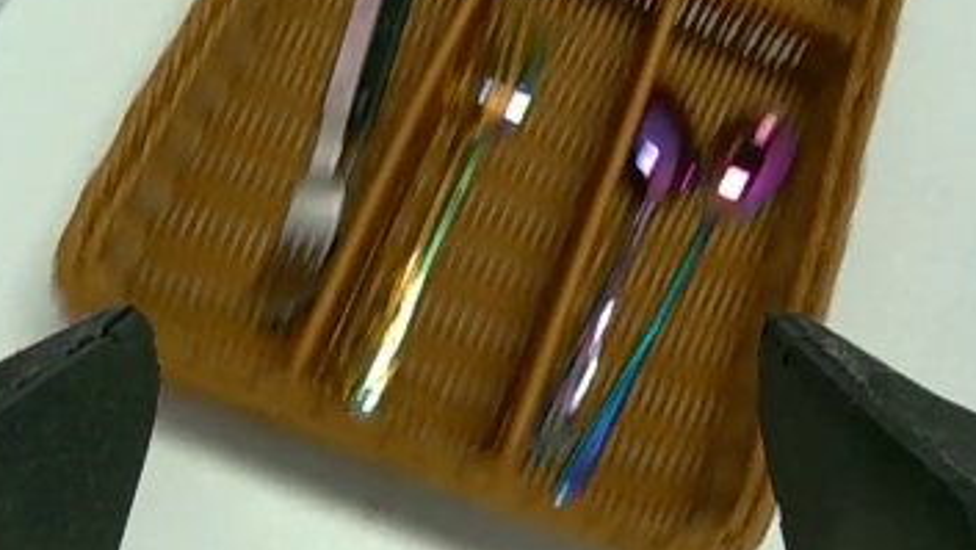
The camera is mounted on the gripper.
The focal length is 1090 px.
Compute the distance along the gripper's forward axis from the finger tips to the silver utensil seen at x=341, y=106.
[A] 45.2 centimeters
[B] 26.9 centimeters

[B]

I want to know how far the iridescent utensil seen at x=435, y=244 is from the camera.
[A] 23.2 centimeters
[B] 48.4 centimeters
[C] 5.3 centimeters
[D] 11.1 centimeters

[B]

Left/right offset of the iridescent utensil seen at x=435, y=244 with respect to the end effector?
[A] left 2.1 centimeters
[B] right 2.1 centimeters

[A]

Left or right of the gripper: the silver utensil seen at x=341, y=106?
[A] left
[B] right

[A]

